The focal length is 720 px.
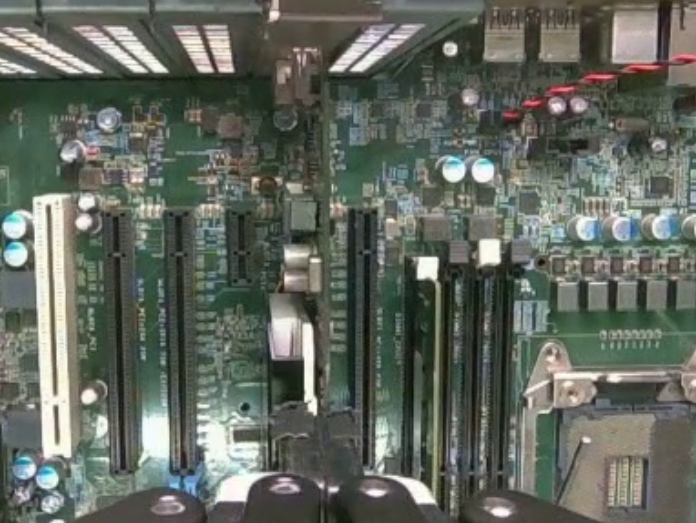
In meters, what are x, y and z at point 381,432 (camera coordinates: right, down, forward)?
(0.011, 0.059, 0.255)

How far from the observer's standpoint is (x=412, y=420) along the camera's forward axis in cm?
25.6

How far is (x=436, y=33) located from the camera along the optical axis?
166mm

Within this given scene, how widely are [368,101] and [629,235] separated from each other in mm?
98

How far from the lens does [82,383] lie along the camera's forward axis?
0.24 metres

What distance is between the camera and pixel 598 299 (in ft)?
0.83

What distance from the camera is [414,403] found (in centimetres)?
25.5

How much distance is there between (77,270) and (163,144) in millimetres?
51

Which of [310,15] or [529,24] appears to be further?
[529,24]

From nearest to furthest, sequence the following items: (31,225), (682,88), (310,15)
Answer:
(310,15)
(31,225)
(682,88)

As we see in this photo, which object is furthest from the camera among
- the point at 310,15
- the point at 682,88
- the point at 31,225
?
the point at 682,88

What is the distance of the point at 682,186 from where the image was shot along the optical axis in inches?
10.19

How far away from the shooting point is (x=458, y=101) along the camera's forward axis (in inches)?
9.59

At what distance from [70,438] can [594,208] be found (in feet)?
0.63

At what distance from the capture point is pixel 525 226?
0.831ft

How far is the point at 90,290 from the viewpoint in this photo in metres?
0.23

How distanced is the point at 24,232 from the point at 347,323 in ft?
0.36

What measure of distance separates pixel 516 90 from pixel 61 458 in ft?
0.65

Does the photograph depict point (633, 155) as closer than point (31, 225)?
No

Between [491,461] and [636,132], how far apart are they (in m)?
0.12

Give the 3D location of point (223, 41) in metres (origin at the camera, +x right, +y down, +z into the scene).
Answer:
(-0.029, -0.051, 0.161)

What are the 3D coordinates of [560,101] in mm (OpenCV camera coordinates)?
(68, -52, 236)

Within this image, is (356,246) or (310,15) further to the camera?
(356,246)
